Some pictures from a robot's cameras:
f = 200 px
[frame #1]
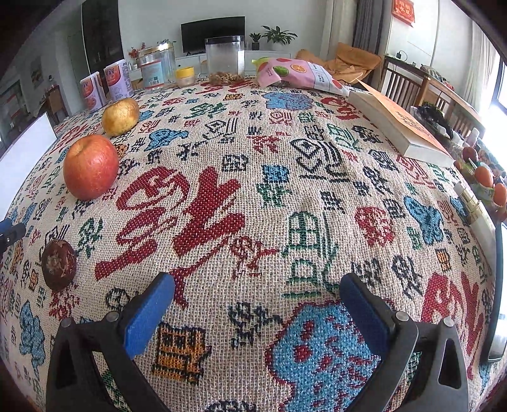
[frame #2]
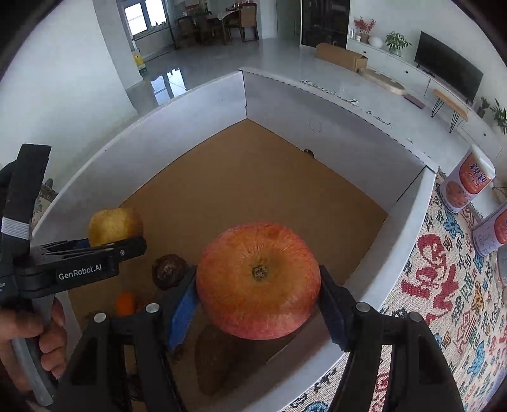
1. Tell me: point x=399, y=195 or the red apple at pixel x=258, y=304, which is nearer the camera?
red apple at pixel x=258, y=304
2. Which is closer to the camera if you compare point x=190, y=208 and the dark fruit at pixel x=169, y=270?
dark fruit at pixel x=169, y=270
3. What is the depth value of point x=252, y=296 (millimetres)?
82
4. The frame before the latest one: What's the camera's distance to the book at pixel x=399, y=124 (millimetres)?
206
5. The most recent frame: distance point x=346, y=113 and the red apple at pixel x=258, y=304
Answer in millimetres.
204
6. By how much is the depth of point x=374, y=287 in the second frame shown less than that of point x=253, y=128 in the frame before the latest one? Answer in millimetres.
125
